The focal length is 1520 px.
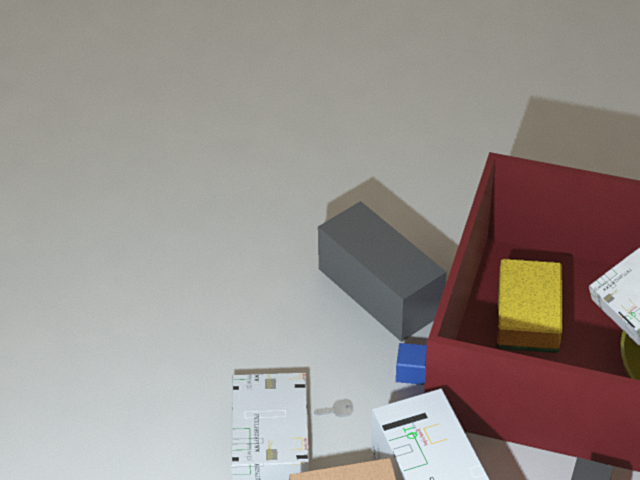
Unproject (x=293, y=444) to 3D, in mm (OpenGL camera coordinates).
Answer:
(-24, -189, -1397)

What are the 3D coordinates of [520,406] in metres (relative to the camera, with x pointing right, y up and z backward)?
(0.183, -0.152, -1.386)

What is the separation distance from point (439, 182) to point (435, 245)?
0.318 feet

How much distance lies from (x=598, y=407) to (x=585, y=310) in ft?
0.66

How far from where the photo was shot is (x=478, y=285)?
1564mm

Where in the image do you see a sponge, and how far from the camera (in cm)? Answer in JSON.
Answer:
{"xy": [529, 306], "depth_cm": 149.9}

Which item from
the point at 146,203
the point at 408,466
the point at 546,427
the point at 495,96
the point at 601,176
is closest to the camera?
the point at 408,466

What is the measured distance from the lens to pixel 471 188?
5.472ft

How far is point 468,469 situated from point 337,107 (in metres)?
0.59

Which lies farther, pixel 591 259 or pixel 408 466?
pixel 591 259

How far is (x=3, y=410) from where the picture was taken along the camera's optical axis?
146.2 centimetres

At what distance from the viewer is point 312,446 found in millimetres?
1428

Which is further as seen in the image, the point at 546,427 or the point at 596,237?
the point at 596,237

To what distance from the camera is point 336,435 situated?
1436 millimetres

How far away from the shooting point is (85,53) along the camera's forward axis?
184.1 centimetres

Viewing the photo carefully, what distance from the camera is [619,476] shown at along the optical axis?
4.592ft

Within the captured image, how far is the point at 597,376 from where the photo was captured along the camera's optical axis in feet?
4.36

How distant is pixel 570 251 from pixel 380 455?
1.148 feet

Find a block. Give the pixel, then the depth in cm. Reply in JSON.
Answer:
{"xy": [411, 364], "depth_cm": 145.9}
